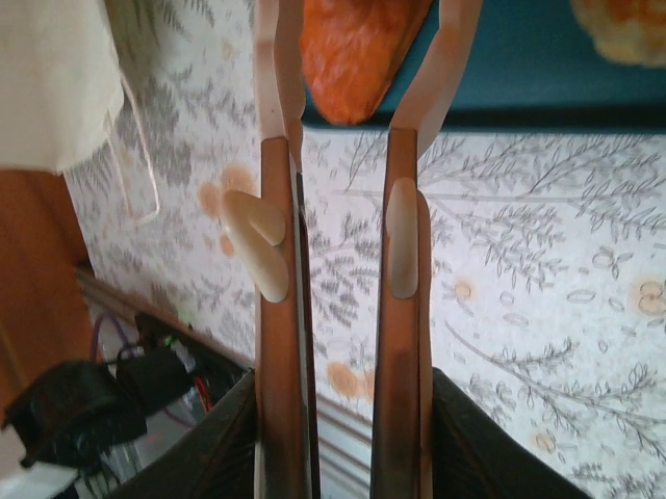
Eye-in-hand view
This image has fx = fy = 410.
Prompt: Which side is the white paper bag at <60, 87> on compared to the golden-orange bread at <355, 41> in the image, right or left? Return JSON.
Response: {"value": "left"}

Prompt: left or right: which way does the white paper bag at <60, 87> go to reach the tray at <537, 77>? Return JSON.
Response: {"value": "right"}

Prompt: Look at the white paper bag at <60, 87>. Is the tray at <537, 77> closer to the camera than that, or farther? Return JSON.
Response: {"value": "closer"}

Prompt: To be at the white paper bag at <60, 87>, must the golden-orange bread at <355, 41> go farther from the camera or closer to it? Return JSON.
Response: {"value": "farther"}

